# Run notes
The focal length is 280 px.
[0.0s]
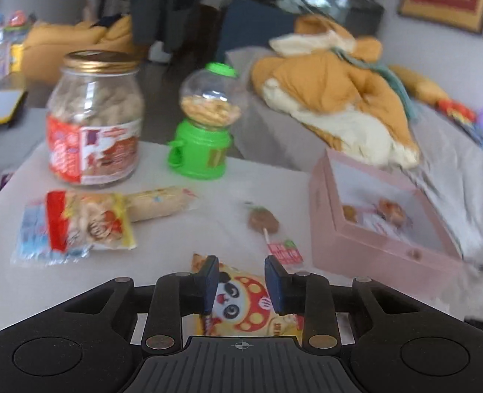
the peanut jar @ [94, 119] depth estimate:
0.246 metres.
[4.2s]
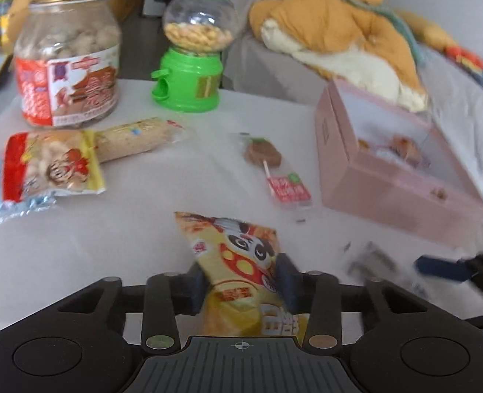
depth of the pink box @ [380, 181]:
0.220 metres.
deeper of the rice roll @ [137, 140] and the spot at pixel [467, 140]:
The spot at pixel [467, 140].
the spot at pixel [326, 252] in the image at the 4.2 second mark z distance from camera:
0.211 metres.
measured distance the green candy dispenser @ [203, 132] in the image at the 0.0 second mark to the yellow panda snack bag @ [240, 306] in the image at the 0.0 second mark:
0.226 metres.
